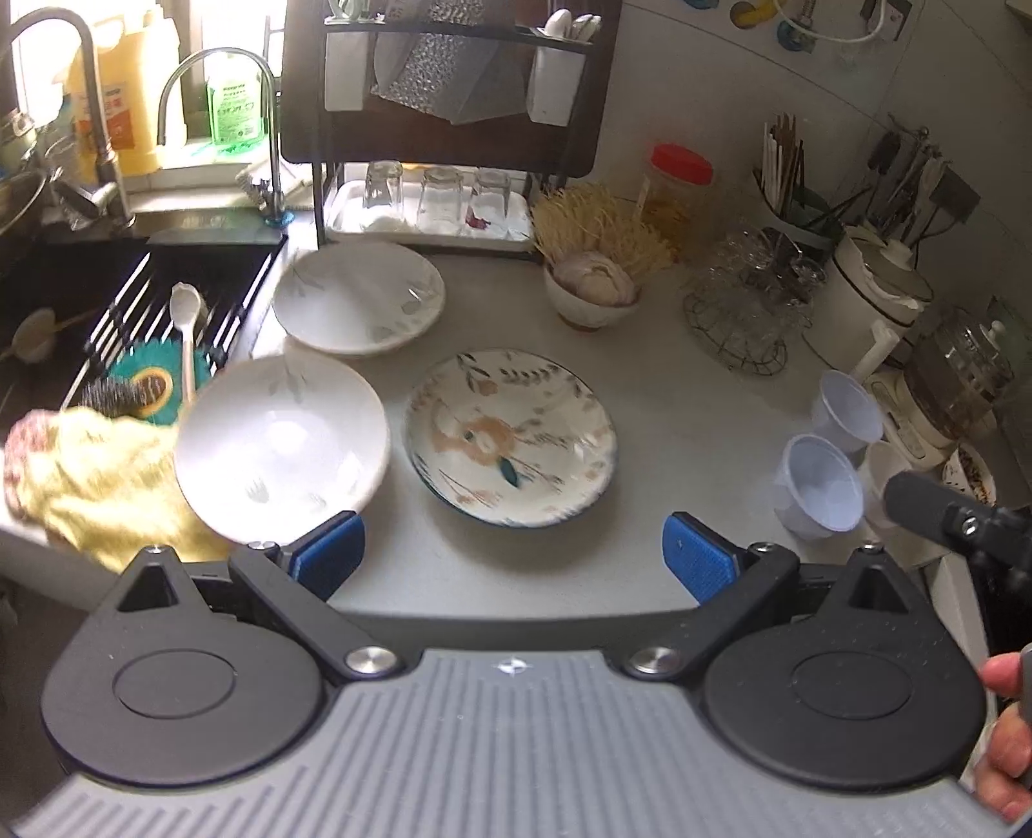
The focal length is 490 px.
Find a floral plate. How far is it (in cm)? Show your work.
Location: (507, 434)
Edge pixels: (415, 390), (607, 486)
Apparent size = √((607 - 415)² + (486 - 390)²) = 215 px
Actual size ≈ 18.5 cm
Distance from the camera = focal length · actual size / apparent size = 490 · 18.5 / 215 = 42.2 cm
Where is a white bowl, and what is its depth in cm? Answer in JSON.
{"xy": [818, 493], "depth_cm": 47.2}
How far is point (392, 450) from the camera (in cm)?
41.3
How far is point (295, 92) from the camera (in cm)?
47.3
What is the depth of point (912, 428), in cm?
54.5
